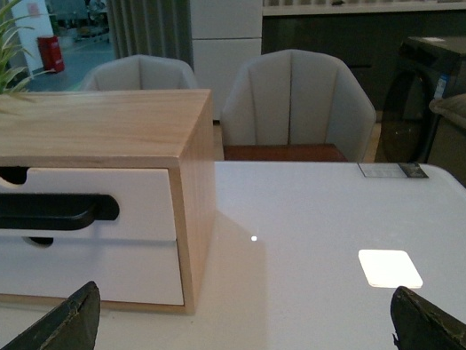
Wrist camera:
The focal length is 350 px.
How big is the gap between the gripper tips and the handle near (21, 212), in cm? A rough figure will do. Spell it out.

Thirty-one centimetres.

